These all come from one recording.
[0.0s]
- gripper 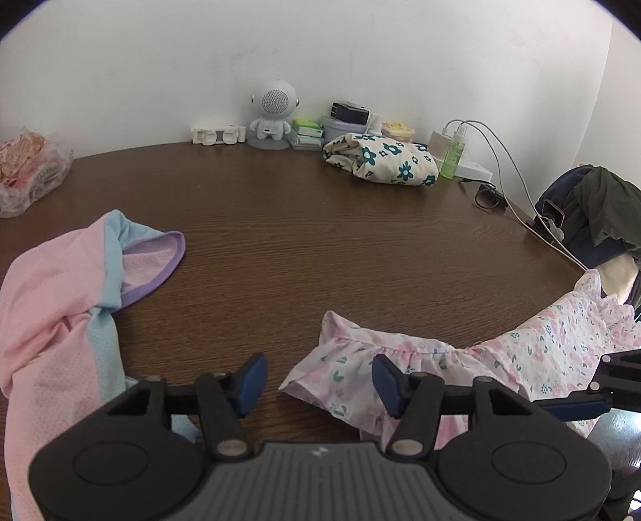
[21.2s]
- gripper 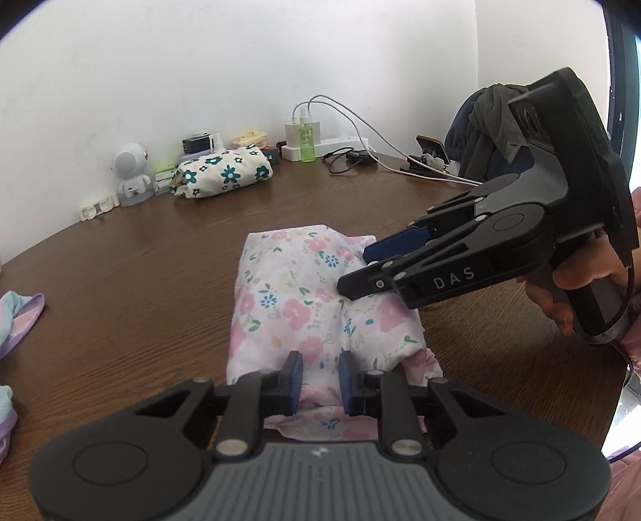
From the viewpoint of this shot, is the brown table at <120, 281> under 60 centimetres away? yes
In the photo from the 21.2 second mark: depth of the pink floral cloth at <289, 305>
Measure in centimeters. 17.5
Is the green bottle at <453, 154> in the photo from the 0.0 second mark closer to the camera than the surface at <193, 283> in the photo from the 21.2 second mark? no
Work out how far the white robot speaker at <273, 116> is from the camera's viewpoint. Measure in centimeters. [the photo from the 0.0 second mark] 47.0
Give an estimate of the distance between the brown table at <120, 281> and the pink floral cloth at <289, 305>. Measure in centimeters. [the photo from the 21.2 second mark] 23.5
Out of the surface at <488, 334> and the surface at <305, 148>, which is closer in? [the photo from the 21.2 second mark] surface at <488, 334>
